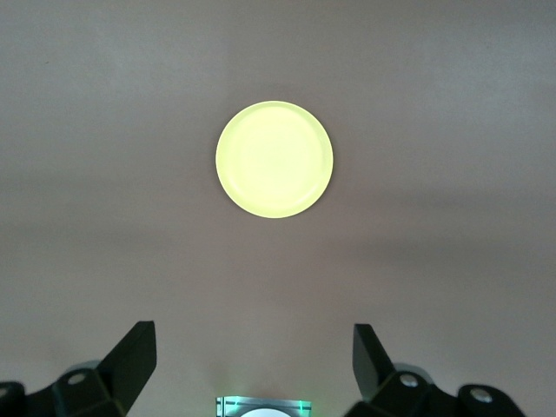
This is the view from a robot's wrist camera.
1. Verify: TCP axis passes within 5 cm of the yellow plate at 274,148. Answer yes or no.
no
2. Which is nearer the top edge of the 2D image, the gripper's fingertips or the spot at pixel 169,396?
The gripper's fingertips are nearer the top of the 2D image than the spot at pixel 169,396.
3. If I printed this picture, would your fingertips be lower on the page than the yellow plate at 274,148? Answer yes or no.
Yes.
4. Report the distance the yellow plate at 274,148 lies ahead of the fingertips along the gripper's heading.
Around 39 cm to go.
